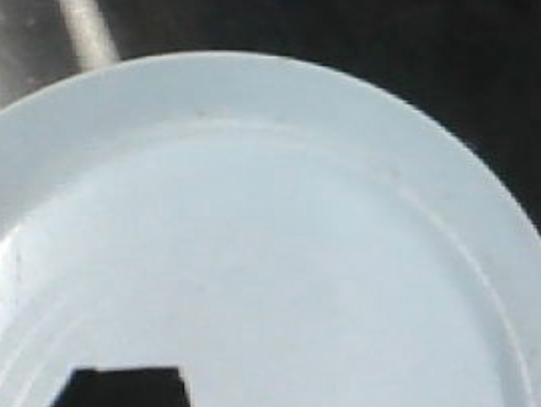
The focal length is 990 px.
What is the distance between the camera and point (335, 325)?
235 millimetres

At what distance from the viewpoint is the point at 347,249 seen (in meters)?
0.238

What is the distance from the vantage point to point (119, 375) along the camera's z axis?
11.2cm

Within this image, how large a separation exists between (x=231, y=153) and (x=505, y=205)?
73 mm

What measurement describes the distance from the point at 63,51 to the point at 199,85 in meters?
0.054

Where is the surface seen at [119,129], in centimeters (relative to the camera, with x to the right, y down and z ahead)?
(-3.8, -1.9, 26.1)

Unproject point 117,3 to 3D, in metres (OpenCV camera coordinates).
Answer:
(-0.043, -0.057, 0.290)

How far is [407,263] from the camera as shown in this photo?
233 millimetres

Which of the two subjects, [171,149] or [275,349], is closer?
[275,349]

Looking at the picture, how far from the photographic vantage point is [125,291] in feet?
0.825

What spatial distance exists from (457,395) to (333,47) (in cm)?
9.8

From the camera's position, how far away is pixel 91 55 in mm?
286

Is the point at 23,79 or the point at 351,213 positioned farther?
the point at 23,79

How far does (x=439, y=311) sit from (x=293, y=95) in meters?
0.065

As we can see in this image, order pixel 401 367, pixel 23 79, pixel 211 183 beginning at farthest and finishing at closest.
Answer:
1. pixel 23 79
2. pixel 211 183
3. pixel 401 367

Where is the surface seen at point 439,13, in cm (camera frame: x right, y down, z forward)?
(4.5, -5.0, 25.8)

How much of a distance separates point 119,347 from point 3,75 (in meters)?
0.092

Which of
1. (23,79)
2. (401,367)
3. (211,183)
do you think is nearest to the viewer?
(401,367)

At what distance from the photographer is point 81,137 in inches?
10.31

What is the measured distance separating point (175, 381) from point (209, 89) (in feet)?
0.497

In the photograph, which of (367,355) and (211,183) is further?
(211,183)

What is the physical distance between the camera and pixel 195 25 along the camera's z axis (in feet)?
0.916

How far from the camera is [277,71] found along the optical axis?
9.67 inches
